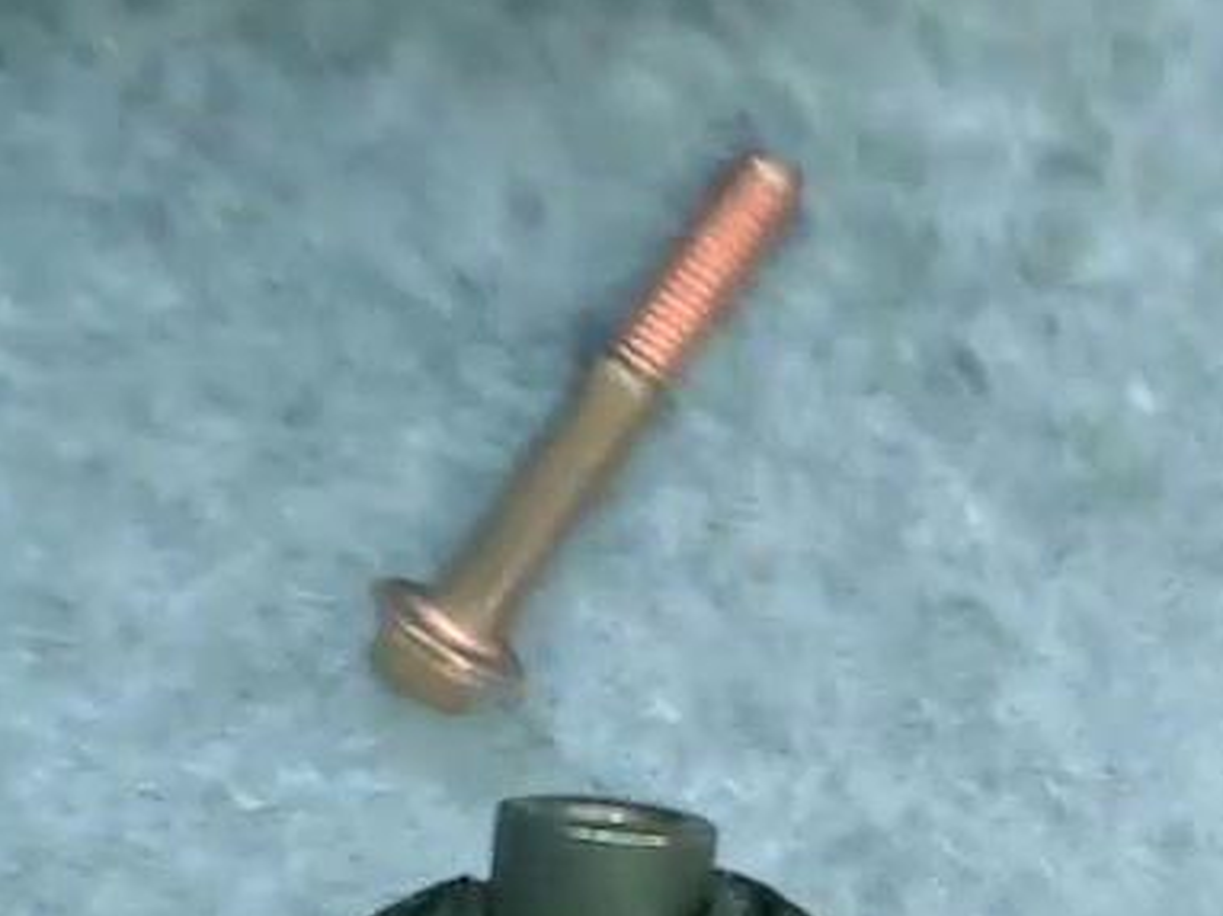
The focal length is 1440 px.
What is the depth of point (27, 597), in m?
0.186
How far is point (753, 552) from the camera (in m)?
0.180
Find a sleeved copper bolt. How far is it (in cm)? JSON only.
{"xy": [443, 645], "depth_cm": 17.0}
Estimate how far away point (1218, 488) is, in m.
0.175
